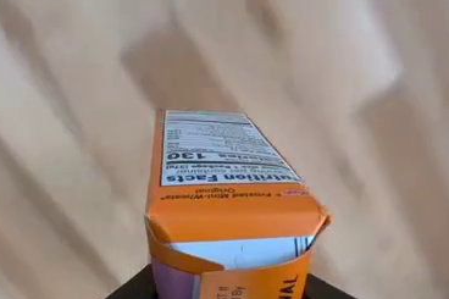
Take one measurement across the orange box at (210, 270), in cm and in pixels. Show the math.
True span ≈ 3.1 cm
Endpoints: (153, 270), (308, 270)
Span in pixels = 308 − 153 = 155 px
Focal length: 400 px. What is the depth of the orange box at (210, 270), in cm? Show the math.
Depth = focal length × true span / span in pixels = 400 × 3.1 / 155 = 8.0 cm
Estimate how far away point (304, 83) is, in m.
0.231
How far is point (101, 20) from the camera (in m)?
0.220
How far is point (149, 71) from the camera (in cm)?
23.0
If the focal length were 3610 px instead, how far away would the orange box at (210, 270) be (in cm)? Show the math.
Depth = focal length × true span / span in pixels = 3610 × 3.1 / 155 = 72.2 cm
